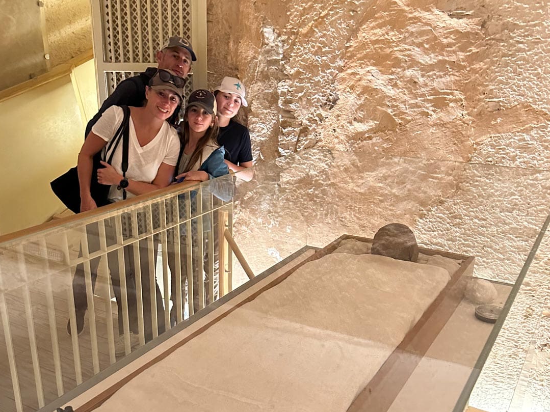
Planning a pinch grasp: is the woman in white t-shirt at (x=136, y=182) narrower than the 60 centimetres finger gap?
yep
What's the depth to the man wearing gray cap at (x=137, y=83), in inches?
roughly 171.5 inches
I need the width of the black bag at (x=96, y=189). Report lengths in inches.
roughly 11.6 inches
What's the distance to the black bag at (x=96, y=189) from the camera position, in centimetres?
roughly 416.0 centimetres
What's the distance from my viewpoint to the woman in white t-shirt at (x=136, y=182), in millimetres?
roughly 3988 millimetres
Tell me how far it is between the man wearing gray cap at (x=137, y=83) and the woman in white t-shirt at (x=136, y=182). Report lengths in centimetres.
roughly 65.1 centimetres
